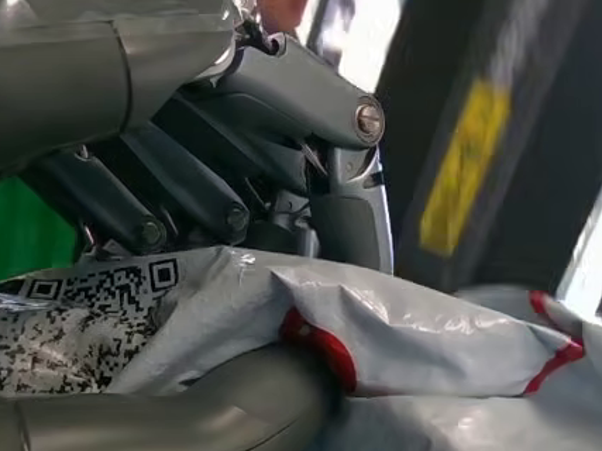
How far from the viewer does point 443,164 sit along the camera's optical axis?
0.357 metres

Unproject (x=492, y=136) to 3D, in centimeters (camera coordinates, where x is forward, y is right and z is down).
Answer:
(34.4, 10.9, -5.1)

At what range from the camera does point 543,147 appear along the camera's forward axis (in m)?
0.335

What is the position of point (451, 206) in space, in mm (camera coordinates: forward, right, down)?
(358, 90, -11)

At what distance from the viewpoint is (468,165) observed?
351mm

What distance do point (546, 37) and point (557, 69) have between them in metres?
0.018

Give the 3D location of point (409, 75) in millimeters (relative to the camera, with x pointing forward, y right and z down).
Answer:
(358, 64, -87)

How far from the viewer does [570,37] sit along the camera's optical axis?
32.2 centimetres

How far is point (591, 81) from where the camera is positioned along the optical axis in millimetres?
321

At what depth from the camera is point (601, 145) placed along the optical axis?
1.060ft

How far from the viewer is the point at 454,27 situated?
34.5 cm

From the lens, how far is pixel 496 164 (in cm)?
34.5

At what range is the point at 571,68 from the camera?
12.76 inches
